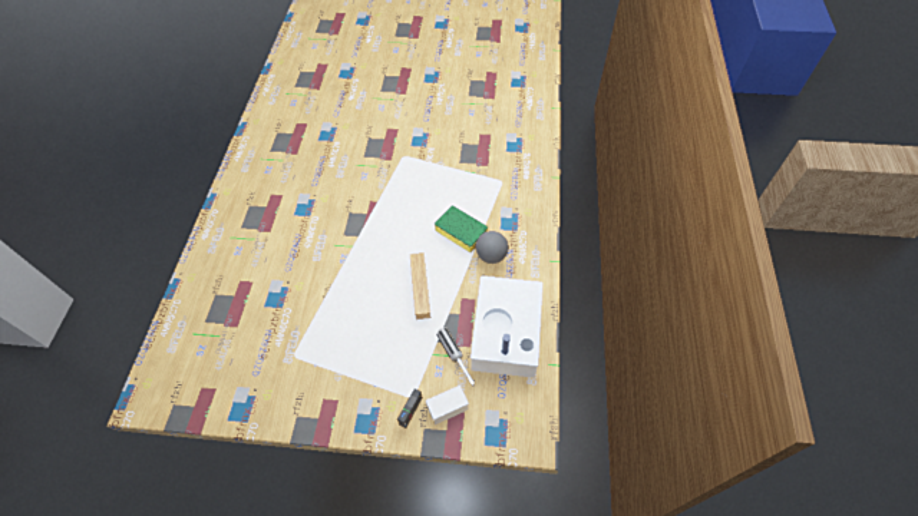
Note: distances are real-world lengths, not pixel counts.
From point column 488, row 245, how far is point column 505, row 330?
Approximately 17.4 centimeters

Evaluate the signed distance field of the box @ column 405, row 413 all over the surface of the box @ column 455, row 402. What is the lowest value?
Approximately 1.4 centimeters

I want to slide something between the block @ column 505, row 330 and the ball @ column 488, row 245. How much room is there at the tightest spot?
Approximately 5.0 centimeters

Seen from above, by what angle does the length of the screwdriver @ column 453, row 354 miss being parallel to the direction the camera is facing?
Approximately 27°

